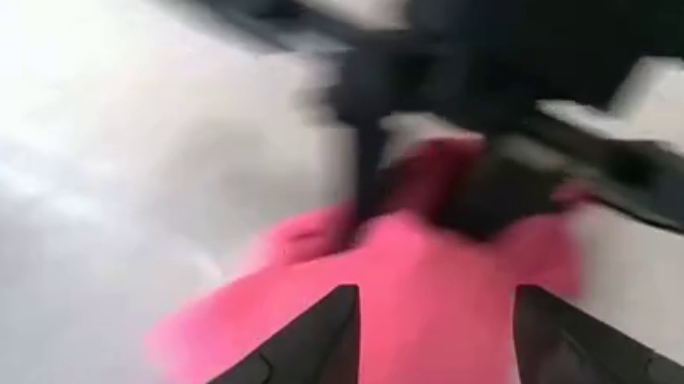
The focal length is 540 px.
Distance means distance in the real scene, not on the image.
Any idea how far the point at <238, 114> is from the point at <645, 163>?
=> 165 mm
What's the depth of the point at <223, 210> in this frame?
=> 217 mm
I need the depth offset of the point at <363, 218> relative to the point at <645, 163>, please.
=> 28 mm
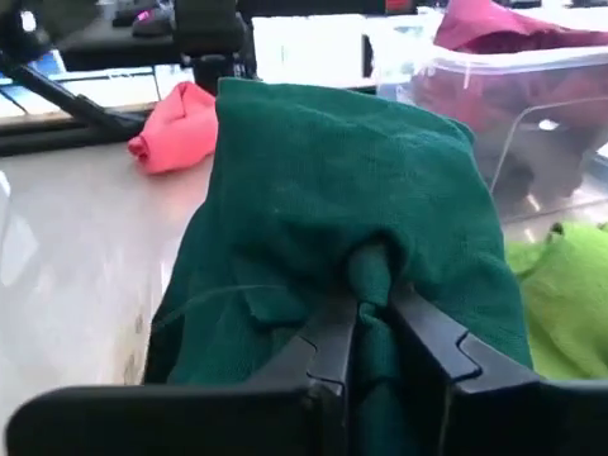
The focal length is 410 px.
Any idea how far the point at <133, 369> is from the point at <336, 302>?
=> 220 mm
What's the depth of the point at <551, 86> in this frame?
=> 293 mm
I need the depth offset of the point at <554, 176> relative to the point at <336, 302>, please.
=> 263 mm
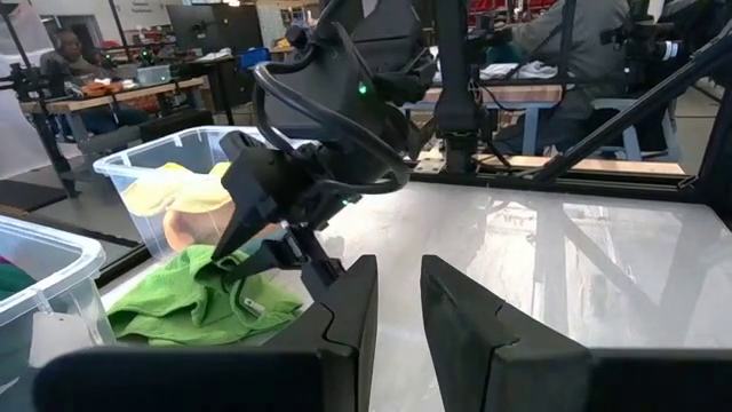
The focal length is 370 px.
Any idea how far the point at <104, 145> is from the point at <248, 325>?
=> 3716 mm
What's the depth of the point at <332, 322> in this frame?
=> 66 mm
I need the depth offset of the point at <630, 81> relative to the point at <699, 216>, please.
=> 1080 mm
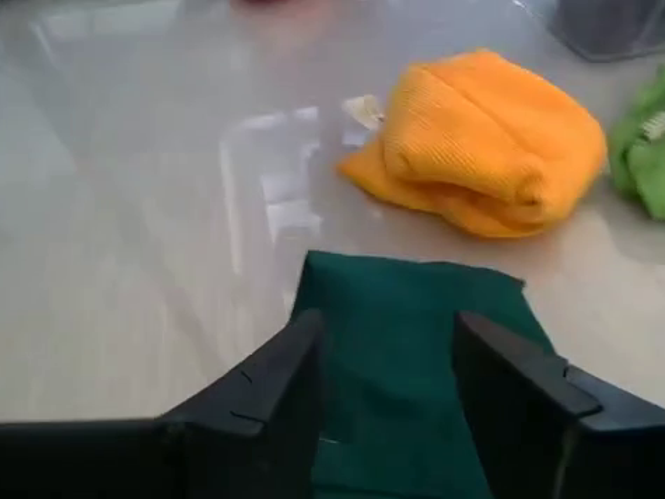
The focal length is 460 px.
Any idea how far the point at <398, 222> is from the point at <636, 324>?
=> 125 mm
What's the depth of the point at <636, 324> in this frame?
=> 200 mm
I need the depth offset of the point at <322, 63> relative to the point at <646, 398>, please.
=> 207 mm
